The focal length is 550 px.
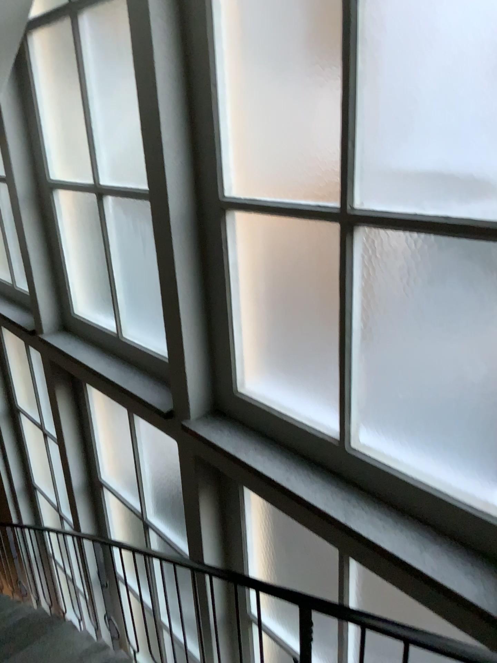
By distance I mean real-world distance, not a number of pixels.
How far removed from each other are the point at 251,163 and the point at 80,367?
187 cm

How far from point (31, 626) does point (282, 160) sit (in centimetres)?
442

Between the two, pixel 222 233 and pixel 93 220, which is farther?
pixel 93 220

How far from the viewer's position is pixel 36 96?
3.29 metres

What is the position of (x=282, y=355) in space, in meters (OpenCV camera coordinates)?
(0.14, 0.12, 2.18)

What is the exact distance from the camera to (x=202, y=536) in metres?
2.78

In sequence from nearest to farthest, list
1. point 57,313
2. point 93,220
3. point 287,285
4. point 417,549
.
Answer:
point 417,549 → point 287,285 → point 93,220 → point 57,313

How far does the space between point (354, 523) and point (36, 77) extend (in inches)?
123

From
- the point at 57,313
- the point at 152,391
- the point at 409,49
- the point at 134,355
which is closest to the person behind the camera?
the point at 409,49

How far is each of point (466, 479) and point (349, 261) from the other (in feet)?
2.46

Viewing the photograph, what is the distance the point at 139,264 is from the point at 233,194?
878 millimetres

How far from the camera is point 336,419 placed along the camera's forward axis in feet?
6.66

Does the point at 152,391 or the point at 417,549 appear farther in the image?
the point at 152,391

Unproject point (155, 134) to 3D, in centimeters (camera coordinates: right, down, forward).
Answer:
(-36, -74, 214)

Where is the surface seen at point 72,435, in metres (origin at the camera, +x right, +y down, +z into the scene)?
(-1.26, 0.80, 3.97)

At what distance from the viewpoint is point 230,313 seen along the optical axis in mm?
2328

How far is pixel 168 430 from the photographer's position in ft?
8.75

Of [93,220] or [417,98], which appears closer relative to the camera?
[417,98]

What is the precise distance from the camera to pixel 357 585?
2150mm

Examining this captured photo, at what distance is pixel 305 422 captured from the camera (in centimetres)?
218

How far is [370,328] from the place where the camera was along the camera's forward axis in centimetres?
178

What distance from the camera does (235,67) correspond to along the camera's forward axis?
197 cm

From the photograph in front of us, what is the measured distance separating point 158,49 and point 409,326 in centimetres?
136
